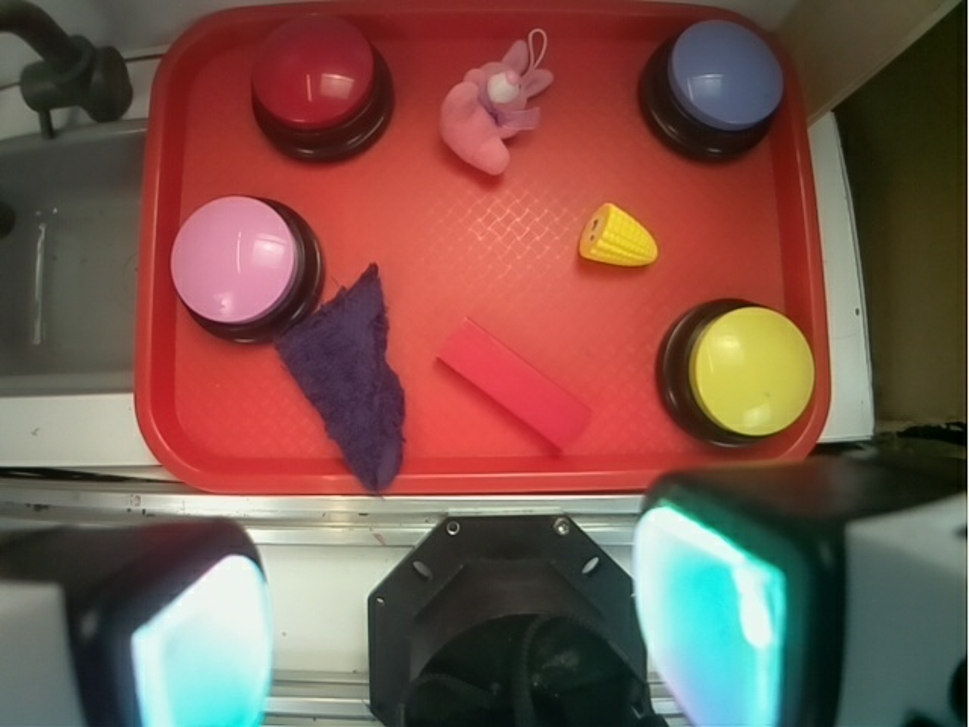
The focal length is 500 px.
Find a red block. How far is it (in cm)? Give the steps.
Position in the image: (514, 383)
Edge pixels: (451, 337), (580, 434)
Span in the image = √((580 - 451)² + (434 - 337)²) = 161 px
Physical span ≈ 9.3 cm
Distance from the camera = focal length · physical span / span in the image = 500 · 9.3 / 161 = 28.9 cm
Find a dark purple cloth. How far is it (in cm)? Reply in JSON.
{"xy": [352, 371], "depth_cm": 28.6}
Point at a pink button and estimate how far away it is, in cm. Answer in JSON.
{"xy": [235, 258], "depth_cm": 26.6}
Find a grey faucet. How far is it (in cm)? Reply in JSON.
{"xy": [61, 68], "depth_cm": 26.7}
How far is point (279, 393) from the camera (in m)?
0.294
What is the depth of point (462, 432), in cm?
29.4
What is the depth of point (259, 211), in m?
0.268
